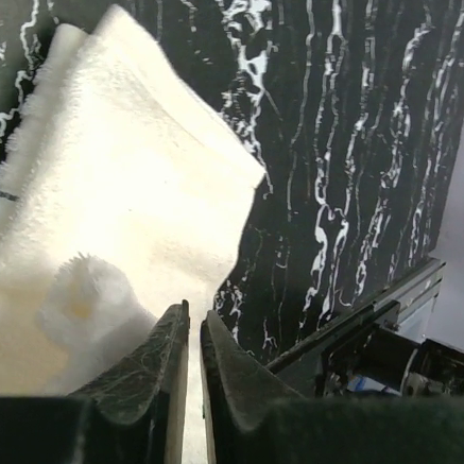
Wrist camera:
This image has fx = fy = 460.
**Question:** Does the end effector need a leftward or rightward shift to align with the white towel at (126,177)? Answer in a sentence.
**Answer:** In the photo, the white towel is found to the left of the gripper.

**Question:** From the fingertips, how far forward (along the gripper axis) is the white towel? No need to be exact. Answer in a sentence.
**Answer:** The gripper's remaining advance to be level with the white towel is 8 centimeters.

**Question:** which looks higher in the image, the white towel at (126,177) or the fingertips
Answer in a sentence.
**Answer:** The white towel at (126,177) is higher in the image.

